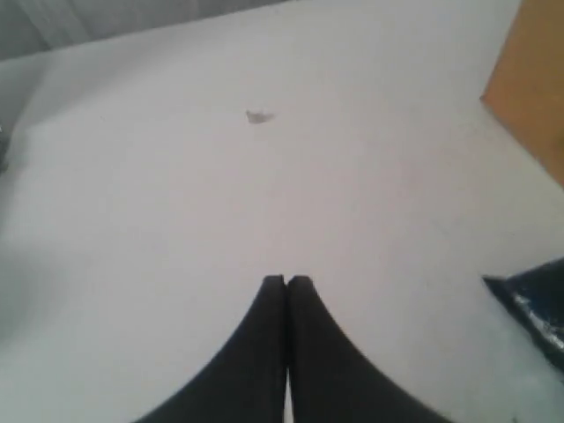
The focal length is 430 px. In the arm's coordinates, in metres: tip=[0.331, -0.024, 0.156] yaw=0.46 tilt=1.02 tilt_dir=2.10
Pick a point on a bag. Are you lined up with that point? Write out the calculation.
Bag: at (530, 97)
Spot straight below the gripper: below the picture
Gap right in the picture ≈ 0.165 m
Gap up in the picture ≈ 0.197 m
Picture right, in the arm's axes = (cos(yaw), sin(yaw)) = (cos(0.46), sin(0.46)) = (0.896, 0.444)
Picture up, in the arm's axes = (-sin(yaw), cos(yaw)) = (-0.444, 0.896)
Move = gap right * picture right + gap up * picture up = 0.165 * (0.896, 0.444) + 0.197 * (-0.444, 0.896) = (0.060, 0.250) m
Goal = tip + move = (0.331, -0.024) + (0.060, 0.250) = (0.391, 0.226) m
Length of the move = sqrt(0.060^2 + 0.250^2) = 0.257 m
Lined up (within 0.02 m)? 0.257 >= 0.02, so no
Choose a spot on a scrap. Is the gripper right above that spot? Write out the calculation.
Scrap: at (257, 115)
Spot straight below the gripper: below the picture
Gap right in the picture ≈ -0.044 m
Gap up in the picture ≈ 0.275 m
Picture right, in the arm's axes = (cos(yaw), sin(yaw)) = (cos(0.46), sin(0.46)) = (0.896, 0.444)
Picture up, in the arm's axes = (-sin(yaw), cos(yaw)) = (-0.444, 0.896)
Move = gap right * picture right + gap up * picture up = -0.044 * (0.896, 0.444) + 0.275 * (-0.444, 0.896) = (-0.162, 0.227) m
Goal = tip + move = (0.331, -0.024) + (-0.162, 0.227) = (0.169, 0.203) m
Length of the move = sqrt((-0.162)^2 + 0.227^2) = 0.279 m
Lined up (within 0.02 m)? 0.279 >= 0.02, so no
